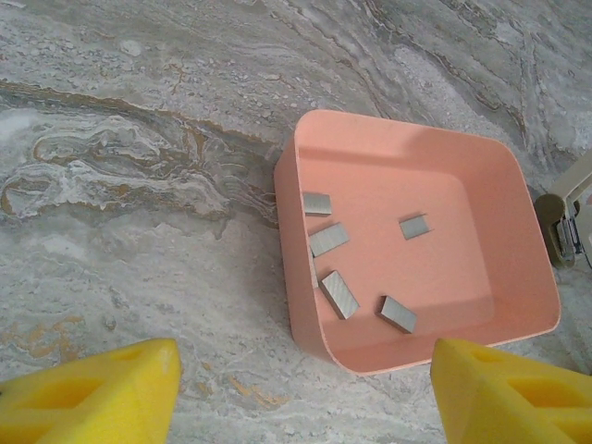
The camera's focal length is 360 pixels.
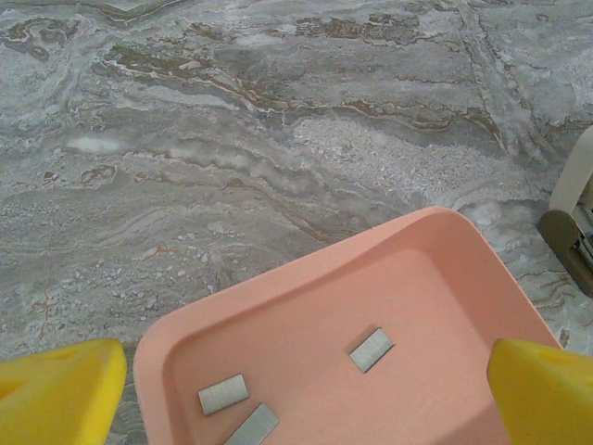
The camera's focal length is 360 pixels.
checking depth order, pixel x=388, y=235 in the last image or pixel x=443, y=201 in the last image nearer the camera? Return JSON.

{"result": "pixel x=388, y=235 in the last image"}

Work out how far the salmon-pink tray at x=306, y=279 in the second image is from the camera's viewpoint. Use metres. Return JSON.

{"result_m": 0.202}

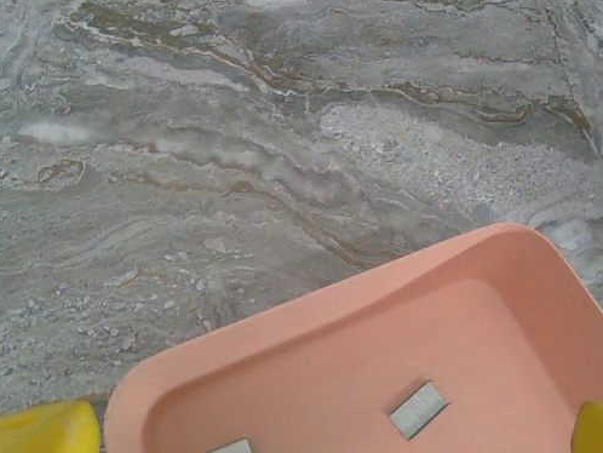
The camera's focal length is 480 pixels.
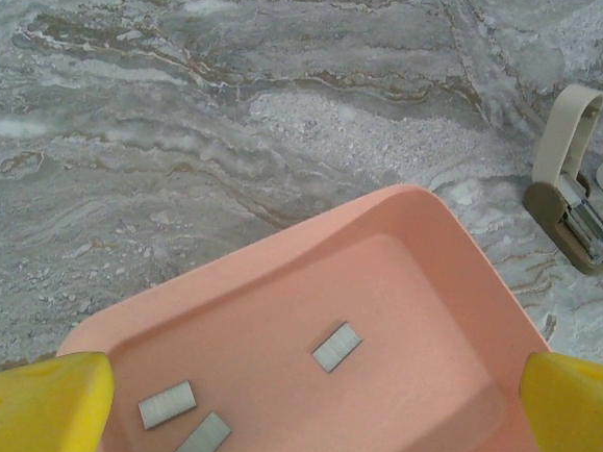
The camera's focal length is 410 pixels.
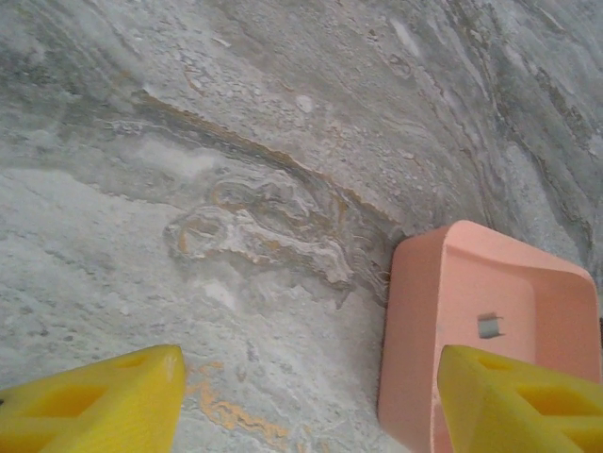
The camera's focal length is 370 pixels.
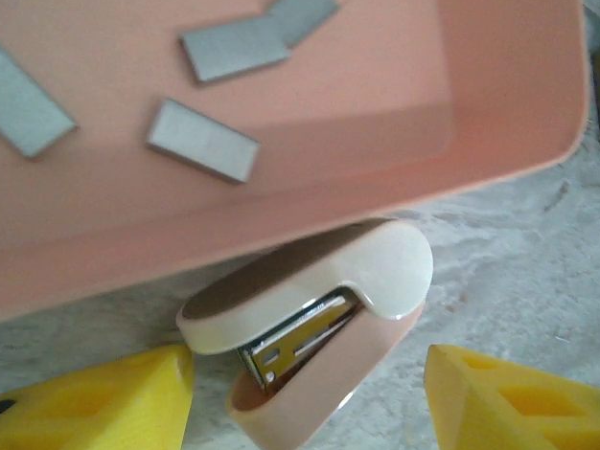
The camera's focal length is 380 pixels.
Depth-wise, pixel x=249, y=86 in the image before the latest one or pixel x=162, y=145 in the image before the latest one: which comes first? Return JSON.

{"result": "pixel x=162, y=145 in the image before the latest one"}

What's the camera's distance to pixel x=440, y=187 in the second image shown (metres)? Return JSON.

{"result_m": 0.260}

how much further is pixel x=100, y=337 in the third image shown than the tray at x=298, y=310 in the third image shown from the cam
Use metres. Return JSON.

{"result_m": 0.030}

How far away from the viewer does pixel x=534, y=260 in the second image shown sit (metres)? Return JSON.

{"result_m": 0.242}

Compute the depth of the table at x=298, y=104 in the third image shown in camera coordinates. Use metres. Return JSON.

{"result_m": 0.272}

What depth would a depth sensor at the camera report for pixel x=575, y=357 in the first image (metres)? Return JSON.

{"result_m": 0.294}

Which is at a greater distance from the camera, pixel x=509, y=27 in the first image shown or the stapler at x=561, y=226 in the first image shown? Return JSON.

{"result": "pixel x=509, y=27 in the first image shown"}

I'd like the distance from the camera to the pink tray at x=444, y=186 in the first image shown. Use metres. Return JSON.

{"result_m": 0.279}

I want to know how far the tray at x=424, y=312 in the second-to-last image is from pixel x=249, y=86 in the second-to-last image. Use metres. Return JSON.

{"result_m": 0.149}

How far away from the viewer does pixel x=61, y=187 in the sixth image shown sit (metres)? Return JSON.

{"result_m": 0.086}

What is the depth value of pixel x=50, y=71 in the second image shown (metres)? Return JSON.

{"result_m": 0.266}

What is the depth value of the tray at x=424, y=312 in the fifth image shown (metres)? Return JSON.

{"result_m": 0.190}

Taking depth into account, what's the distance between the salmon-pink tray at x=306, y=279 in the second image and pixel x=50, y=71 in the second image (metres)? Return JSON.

{"result_m": 0.245}

